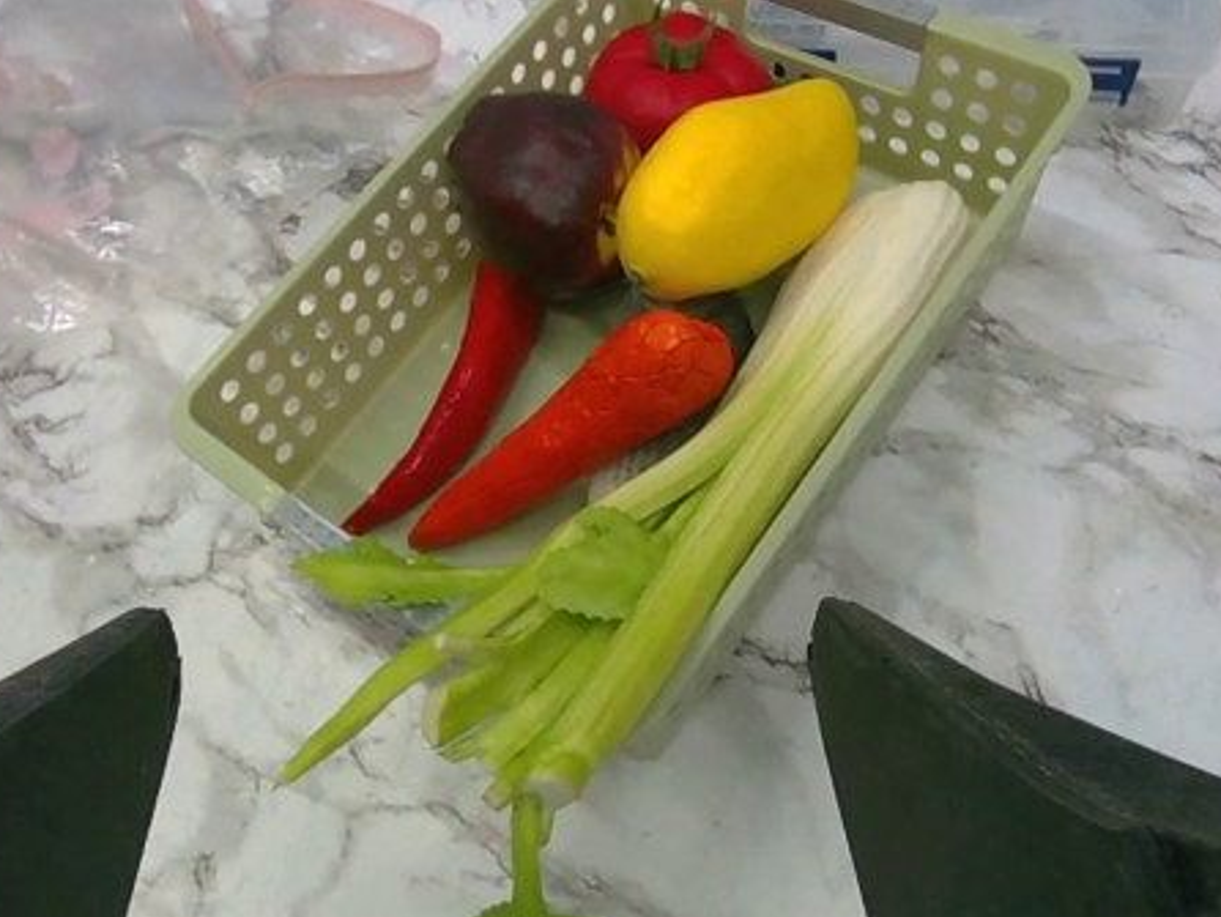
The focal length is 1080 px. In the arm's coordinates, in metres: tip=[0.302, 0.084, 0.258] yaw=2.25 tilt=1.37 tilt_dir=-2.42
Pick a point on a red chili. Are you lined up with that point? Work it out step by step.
Red chili: pixel (507, 313)
Where the gripper would land, going straight down: (656, 883)
Error right in the picture ≈ -0.045 m
Error up in the picture ≈ 0.219 m
Picture right, in the arm's axes = (cos(yaw), sin(yaw)) = (cos(2.25), sin(2.25)) = (-0.628, 0.778)
Picture up, in the arm's axes = (-sin(yaw), cos(yaw)) = (-0.778, -0.628)
Move = error right * picture right + error up * picture up = -0.045 * (-0.628, 0.778) + 0.219 * (-0.778, -0.628) = (-0.142, -0.173) m
Target = tip + move = (0.302, 0.084) + (-0.142, -0.173) = (0.160, -0.089) m
Distance to move = sqrt((-0.142)^2 + (-0.173)^2) = 0.224 m
Lined up (within 0.02 m)? 0.224 >= 0.02, so no
